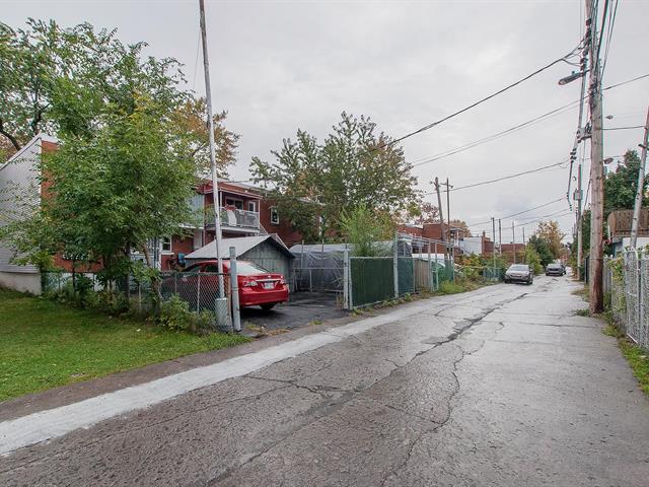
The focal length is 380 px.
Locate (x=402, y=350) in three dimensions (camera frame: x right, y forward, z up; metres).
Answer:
(1.41, 6.89, -1.95)

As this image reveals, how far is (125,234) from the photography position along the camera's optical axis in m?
8.52

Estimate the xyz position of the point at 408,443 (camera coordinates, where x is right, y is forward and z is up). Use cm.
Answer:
(74, 333, -176)

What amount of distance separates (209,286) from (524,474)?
7.14 metres

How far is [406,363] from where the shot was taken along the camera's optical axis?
599 cm

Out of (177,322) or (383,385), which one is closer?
(383,385)

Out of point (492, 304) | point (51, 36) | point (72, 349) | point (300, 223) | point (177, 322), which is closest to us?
point (72, 349)

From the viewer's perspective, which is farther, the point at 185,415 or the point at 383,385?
the point at 383,385

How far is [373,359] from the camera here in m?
6.29

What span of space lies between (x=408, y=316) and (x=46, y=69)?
18.3m

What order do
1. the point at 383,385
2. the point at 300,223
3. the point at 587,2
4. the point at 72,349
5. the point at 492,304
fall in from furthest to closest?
the point at 300,223
the point at 492,304
the point at 587,2
the point at 72,349
the point at 383,385

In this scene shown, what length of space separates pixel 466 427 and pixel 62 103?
11.8m

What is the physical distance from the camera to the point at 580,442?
11.0 feet

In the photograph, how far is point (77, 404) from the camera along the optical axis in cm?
441

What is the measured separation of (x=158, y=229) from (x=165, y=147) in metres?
1.89

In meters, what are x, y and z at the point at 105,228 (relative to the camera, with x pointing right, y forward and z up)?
(-4.48, 7.77, 0.30)

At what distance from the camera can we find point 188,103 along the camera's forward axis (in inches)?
832

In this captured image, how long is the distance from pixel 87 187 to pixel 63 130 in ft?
14.0

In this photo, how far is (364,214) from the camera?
51.6ft

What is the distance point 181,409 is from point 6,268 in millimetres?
17800

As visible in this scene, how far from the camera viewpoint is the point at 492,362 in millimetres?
6047

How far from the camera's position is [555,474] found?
9.37ft

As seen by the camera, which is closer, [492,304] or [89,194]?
[89,194]
